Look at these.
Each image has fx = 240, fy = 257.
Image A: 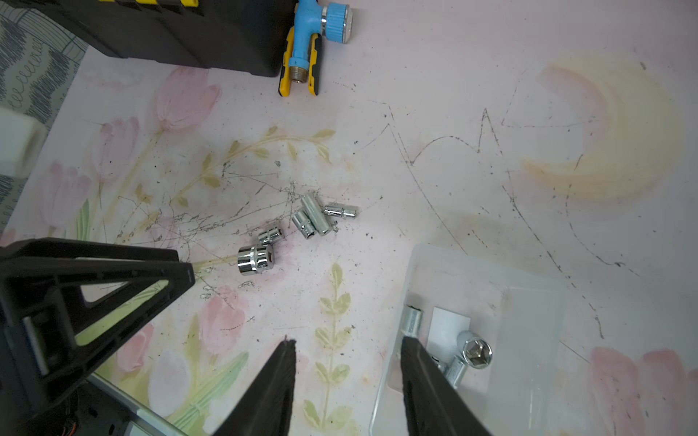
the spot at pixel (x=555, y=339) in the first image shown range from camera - 9 inches
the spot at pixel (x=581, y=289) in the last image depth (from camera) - 9 inches
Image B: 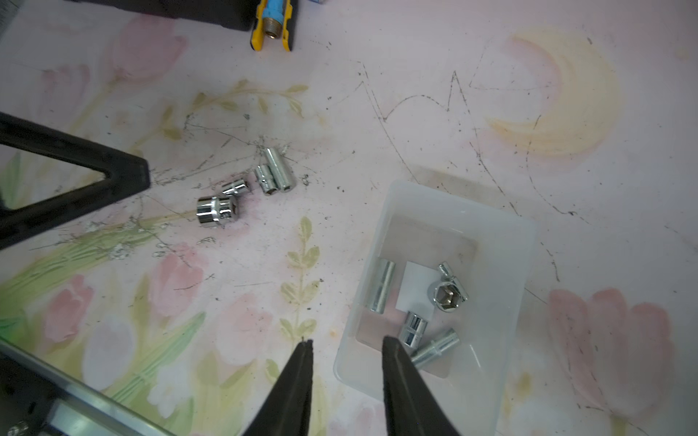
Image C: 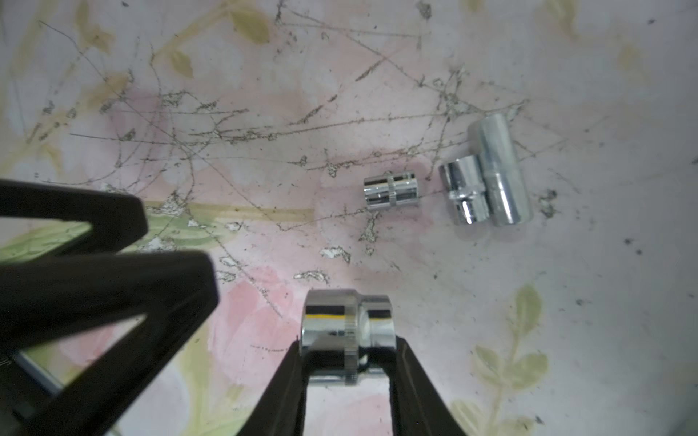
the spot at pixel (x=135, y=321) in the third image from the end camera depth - 6 inches
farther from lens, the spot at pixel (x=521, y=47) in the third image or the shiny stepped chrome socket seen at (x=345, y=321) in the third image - the spot at pixel (x=521, y=47) in the third image
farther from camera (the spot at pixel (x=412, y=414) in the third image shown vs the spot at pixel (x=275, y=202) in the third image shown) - the spot at pixel (x=275, y=202) in the third image shown
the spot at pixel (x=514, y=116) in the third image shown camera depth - 5 inches
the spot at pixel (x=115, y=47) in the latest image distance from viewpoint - 6 inches
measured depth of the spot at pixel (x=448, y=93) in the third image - 5 inches
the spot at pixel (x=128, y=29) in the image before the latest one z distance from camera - 14 inches
